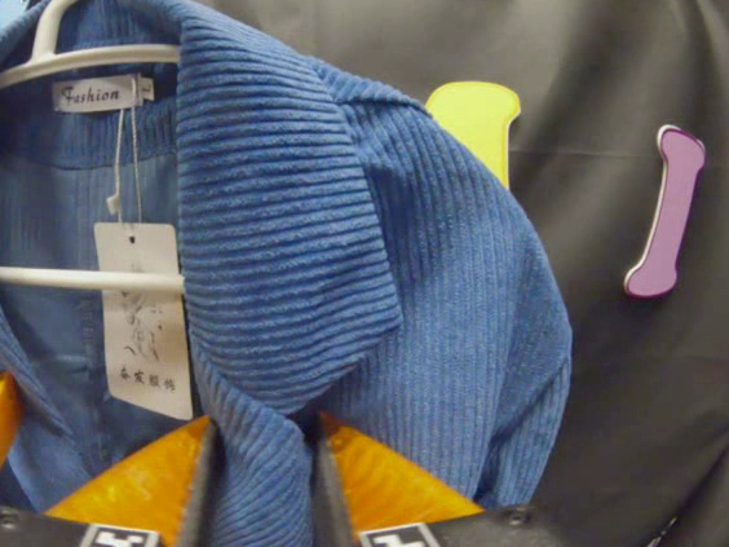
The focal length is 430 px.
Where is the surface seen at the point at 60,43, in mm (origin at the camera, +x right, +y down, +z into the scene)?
(-119, -111, 109)

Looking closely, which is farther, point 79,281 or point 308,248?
point 79,281

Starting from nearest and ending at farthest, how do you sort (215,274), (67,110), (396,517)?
(396,517) → (215,274) → (67,110)

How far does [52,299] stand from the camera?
0.464 feet

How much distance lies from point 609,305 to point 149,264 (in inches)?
24.15

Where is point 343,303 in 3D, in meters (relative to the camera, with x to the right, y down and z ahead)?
(-0.006, 0.009, 0.110)

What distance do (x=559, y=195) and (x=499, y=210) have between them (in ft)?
1.54

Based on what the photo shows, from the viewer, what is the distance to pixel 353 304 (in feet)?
0.37

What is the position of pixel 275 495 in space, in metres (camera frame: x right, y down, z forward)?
(-0.022, 0.076, 0.105)

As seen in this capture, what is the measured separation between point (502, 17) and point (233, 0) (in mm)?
434

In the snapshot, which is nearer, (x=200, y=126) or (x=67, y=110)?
(x=200, y=126)

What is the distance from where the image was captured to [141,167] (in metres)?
0.14

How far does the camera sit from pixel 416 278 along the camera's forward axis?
12.3 cm

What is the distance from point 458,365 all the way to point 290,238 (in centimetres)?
6.9

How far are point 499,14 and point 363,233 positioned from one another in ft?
2.01

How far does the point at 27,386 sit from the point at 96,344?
0.04m

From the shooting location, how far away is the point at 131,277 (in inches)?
5.34

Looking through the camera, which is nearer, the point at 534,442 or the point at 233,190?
the point at 233,190

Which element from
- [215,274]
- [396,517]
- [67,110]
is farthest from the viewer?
[67,110]

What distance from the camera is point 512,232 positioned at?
4.76 inches

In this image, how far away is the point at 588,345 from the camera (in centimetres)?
56.4

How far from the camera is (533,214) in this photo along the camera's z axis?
0.53 metres

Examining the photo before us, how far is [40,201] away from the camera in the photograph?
131 millimetres
